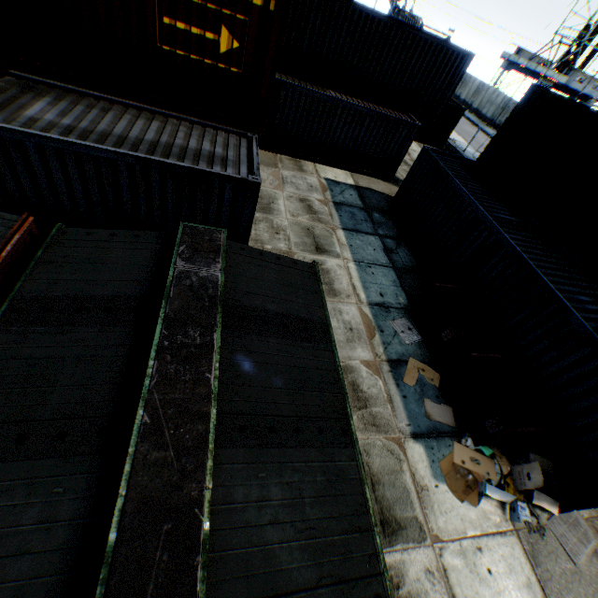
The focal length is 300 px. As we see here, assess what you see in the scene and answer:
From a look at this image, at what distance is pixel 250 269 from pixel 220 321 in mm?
1072

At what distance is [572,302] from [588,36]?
6117 cm

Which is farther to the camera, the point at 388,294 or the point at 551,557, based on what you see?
the point at 388,294

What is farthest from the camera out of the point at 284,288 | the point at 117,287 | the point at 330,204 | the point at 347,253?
the point at 330,204

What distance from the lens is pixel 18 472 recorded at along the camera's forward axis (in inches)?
76.9

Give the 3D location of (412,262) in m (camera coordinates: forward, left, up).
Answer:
(11.96, -4.54, 1.48)

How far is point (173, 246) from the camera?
3.55 metres

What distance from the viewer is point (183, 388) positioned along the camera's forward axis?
236cm

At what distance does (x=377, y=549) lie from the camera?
2.33 metres

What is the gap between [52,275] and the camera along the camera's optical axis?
302 centimetres

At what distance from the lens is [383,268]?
1108cm

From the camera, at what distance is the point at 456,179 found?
35.0 feet

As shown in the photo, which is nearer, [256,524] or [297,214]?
[256,524]

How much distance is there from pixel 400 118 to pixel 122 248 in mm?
15277

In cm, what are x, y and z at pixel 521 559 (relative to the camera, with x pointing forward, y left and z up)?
(593, -442, -516)

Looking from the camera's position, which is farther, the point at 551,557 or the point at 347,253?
the point at 347,253

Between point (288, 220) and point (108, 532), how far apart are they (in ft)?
34.3

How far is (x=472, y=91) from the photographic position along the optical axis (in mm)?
42656

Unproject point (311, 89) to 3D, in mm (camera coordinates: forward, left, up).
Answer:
(13070, -551, 9170)

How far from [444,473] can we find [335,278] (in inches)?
234

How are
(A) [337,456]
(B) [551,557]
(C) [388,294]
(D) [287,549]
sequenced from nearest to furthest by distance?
(D) [287,549]
(A) [337,456]
(B) [551,557]
(C) [388,294]

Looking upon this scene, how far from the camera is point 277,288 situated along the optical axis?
12.2 feet

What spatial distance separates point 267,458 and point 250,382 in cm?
65
